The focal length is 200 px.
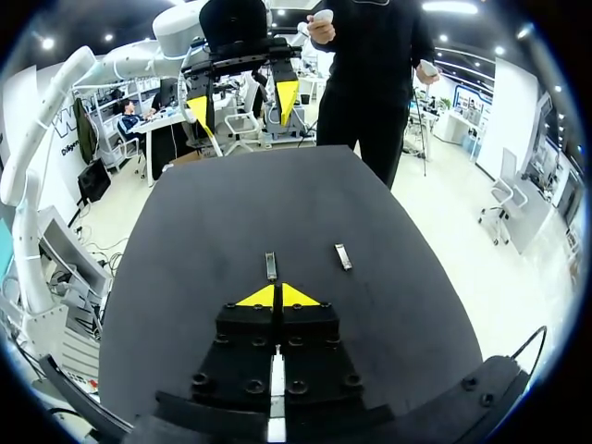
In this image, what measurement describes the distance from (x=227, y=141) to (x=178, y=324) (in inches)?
93.41

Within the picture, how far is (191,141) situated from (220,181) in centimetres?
195.0

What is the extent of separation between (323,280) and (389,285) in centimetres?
11.4

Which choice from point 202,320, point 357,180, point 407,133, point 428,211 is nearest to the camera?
point 202,320

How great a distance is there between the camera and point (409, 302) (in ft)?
0.807

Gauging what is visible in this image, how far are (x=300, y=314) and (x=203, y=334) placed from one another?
239 millimetres

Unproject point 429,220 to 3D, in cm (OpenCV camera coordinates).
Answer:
(130.6, 3.9, 142.1)

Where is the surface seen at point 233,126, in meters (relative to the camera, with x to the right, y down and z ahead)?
(-0.619, -1.081, 2.117)

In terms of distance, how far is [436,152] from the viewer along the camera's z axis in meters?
2.526

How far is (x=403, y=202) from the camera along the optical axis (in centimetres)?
160.9

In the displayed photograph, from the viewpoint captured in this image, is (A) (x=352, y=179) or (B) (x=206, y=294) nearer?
(B) (x=206, y=294)

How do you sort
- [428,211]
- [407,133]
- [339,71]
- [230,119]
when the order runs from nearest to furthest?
[339,71]
[428,211]
[230,119]
[407,133]

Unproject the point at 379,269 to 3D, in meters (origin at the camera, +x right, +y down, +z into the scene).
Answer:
(0.161, 0.091, 0.298)

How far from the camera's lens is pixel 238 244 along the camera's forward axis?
35.6cm

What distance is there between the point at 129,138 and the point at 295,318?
2.864 metres

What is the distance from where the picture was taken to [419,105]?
1933 millimetres

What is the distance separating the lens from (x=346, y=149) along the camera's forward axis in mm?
614

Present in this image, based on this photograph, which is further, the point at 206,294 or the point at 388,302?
the point at 206,294

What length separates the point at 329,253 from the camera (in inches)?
13.03

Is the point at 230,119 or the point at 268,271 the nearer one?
the point at 268,271

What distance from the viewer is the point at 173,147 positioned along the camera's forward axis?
1.873m

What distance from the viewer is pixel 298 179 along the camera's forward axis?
494 millimetres

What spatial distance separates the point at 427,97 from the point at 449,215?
179.2 centimetres
